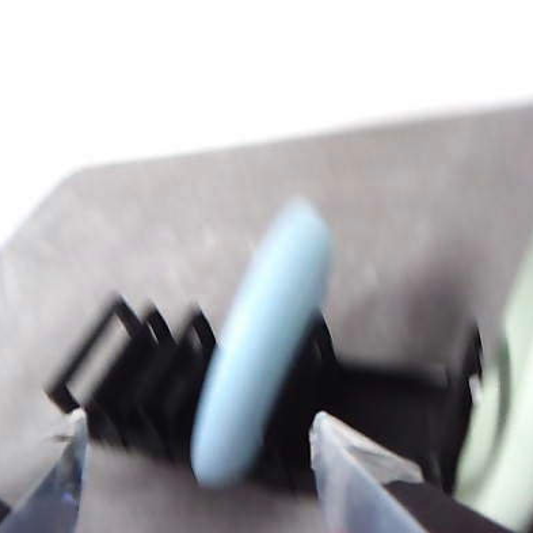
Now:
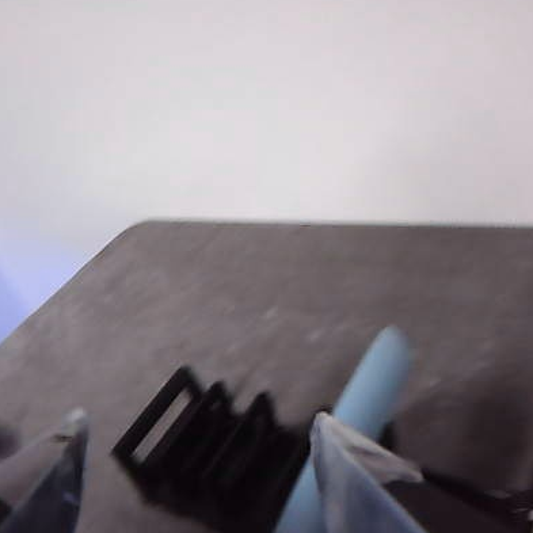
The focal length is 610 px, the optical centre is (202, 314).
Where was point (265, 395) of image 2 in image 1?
[202, 315]
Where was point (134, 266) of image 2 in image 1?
[71, 212]
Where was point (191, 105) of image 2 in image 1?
[103, 28]
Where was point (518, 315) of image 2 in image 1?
[453, 198]
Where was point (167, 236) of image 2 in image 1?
[102, 178]
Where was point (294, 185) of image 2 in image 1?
[222, 102]
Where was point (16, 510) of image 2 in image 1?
on the gripper
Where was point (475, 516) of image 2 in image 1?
on the gripper
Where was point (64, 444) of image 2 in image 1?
on the gripper
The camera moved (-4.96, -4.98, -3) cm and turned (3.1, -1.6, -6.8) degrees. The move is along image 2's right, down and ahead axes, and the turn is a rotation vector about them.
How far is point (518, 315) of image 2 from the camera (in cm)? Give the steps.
Same point in image 1: (453, 198)
Lens distortion: small
Without the rotation = (453, 198) rotated by (-3.1, 1.6, 6.8) degrees = (481, 262)
Disparity in y = 262 - 315 = -53 px
Pixels from centre = 262 - 314 = -52 px
Depth = (focal length · move down - pixels from centre · move ahead) / disparity = (610 · (-4.98) - (-52) · (-3)) / (-53) = (-3037.8 - 156) / (-53) = -3193.8 / (-53) = 60.3 cm
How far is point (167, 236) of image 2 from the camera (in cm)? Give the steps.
Same point in image 1: (102, 178)
Lens distortion: small
Without the rotation = (102, 178) rotated by (-3.1, 1.6, 6.8) degrees = (135, 203)
Disparity in y = 203 - 236 = -33 px
Pixels from centre = 203 - 314 = -111 px
Depth = (focal length · move down - pixels from centre · move ahead) / disparity = (610 · (-4.98) - (-111) · (-3)) / (-33) = (-3037.8 - 333) / (-33) = -3370.8 / (-33) = 102.1 cm
